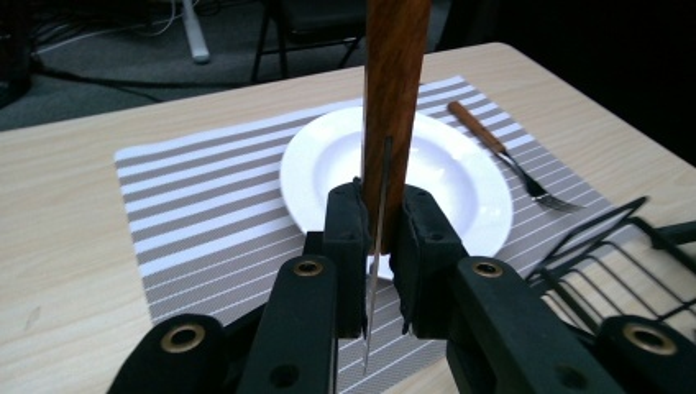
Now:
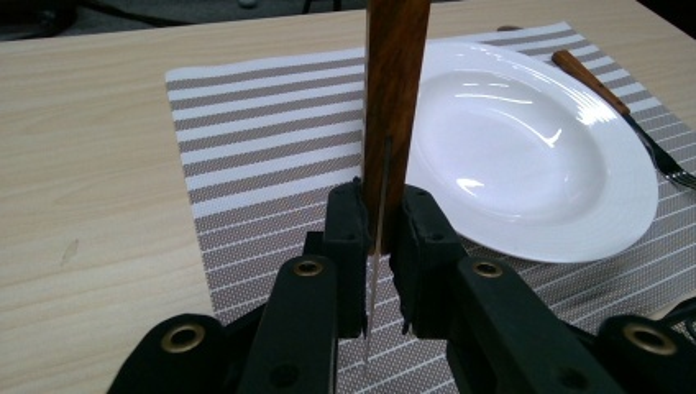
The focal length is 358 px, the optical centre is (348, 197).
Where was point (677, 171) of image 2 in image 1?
[542, 194]
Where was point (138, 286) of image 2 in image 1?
[95, 339]
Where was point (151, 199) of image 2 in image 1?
[105, 264]
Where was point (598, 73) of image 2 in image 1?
[483, 118]
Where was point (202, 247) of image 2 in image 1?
[149, 300]
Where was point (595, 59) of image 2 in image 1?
[481, 106]
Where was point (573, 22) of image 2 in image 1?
[466, 75]
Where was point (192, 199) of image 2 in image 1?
[140, 261]
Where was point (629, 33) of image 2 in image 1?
[512, 81]
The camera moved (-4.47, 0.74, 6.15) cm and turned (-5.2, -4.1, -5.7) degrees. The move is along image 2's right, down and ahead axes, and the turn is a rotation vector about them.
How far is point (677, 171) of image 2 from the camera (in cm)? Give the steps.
Same point in image 1: (542, 194)
Lens distortion: small
Without the rotation = (542, 194) rotated by (5.2, 4.1, 5.7) degrees = (578, 182)
Parallax in x = 578 - 677 = -99 px
Pixels from centre = 578 - 348 = 230 px
Depth = (focal length * move right - pixels from centre * move ahead) / parallax = (358 * (-4.47) - 230 * 6.15) / (-99) = (-1600.26 - 1414.5) / (-99) = -3014.76 / (-99) = 30.5 cm
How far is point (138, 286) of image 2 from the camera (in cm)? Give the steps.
Same point in image 1: (95, 339)
Lens distortion: small
Without the rotation = (95, 339) rotated by (5.2, 4.1, 5.7) degrees = (128, 275)
Parallax in y = 275 - 286 = -11 px
Pixels from centre = 275 - 197 = 78 px
Depth = (focal length * move down - pixels from centre * move ahead) / parallax = (358 * 0.74 - 78 * 6.15) / (-11) = (264.92 - 479.7) / (-11) = -214.78 / (-11) = 19.5 cm
